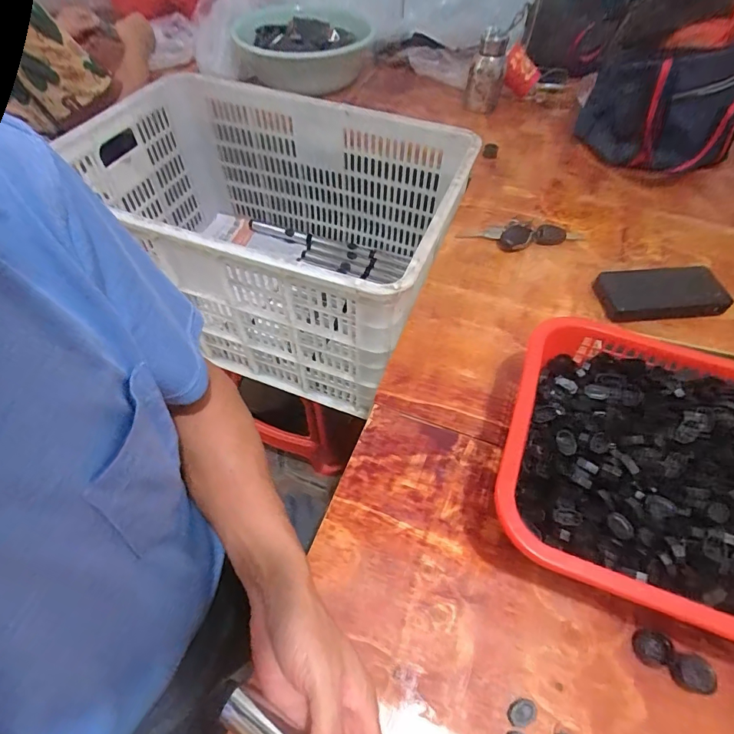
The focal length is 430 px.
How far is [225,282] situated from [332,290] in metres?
0.167

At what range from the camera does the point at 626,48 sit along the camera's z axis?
60.7cm

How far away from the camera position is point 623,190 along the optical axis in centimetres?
70.3

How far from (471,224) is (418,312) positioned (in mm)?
206

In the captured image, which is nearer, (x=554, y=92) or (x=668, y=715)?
(x=668, y=715)

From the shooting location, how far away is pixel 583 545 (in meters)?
0.341

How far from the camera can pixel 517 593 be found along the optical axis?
0.381 metres

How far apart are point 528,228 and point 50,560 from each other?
2.132 ft

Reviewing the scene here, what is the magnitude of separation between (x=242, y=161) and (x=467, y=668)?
3.037ft

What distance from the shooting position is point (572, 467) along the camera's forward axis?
1.206 ft

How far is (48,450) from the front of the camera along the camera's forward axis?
0.728 ft

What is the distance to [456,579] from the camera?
387 mm

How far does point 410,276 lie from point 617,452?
27.8cm

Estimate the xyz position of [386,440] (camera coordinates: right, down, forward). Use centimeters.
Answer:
(2.1, 7.9, 46.6)

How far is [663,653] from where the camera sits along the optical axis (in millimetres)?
349

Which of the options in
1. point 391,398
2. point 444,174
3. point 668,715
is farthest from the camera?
point 444,174

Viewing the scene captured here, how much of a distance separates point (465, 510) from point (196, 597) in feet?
0.852

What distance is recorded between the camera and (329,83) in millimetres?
980

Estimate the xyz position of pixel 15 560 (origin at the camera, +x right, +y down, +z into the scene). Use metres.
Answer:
(-0.169, 0.093, 0.207)

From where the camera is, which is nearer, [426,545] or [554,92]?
[426,545]

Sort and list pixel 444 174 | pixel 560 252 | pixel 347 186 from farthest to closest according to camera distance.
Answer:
pixel 347 186 > pixel 444 174 > pixel 560 252

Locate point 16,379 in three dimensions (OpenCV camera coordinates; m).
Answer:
(-0.172, 0.006, 0.212)

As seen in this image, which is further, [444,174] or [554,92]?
[554,92]
